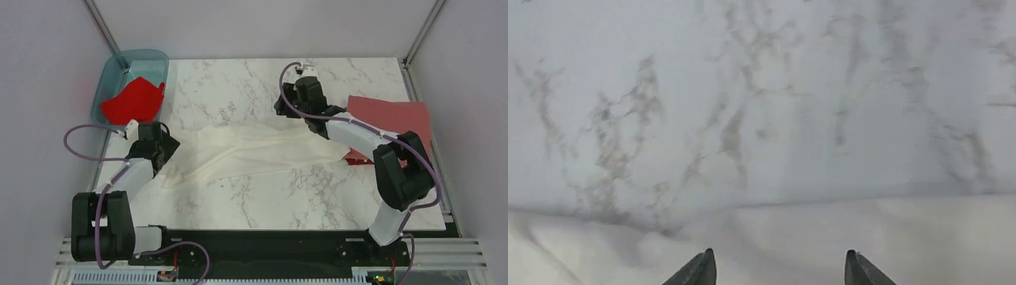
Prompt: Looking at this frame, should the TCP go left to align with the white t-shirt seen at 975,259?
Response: no

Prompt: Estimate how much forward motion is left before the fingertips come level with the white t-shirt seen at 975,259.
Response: roughly 0.049 metres

